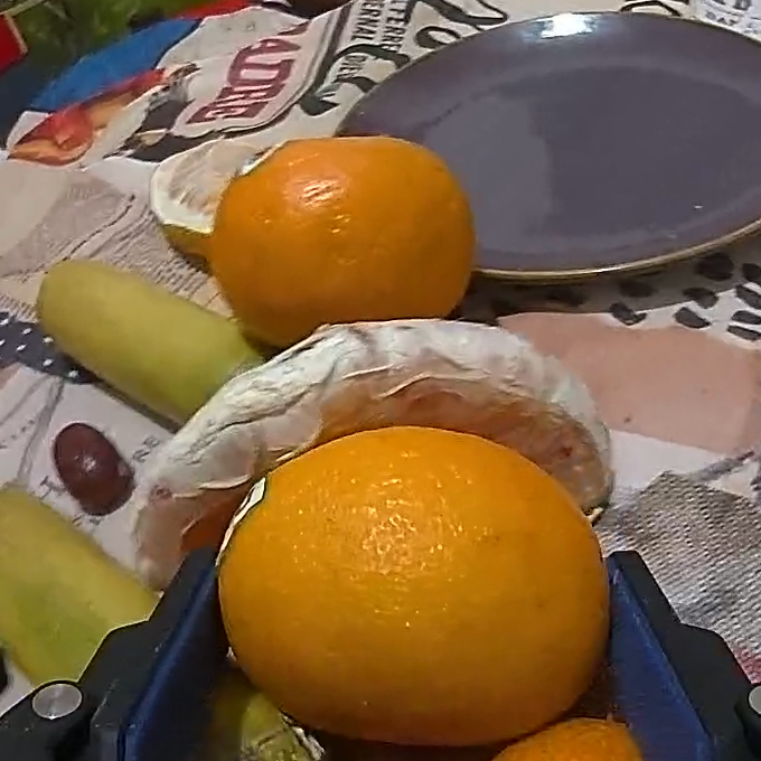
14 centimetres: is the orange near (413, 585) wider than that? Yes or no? No
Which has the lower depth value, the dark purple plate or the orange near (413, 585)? The orange
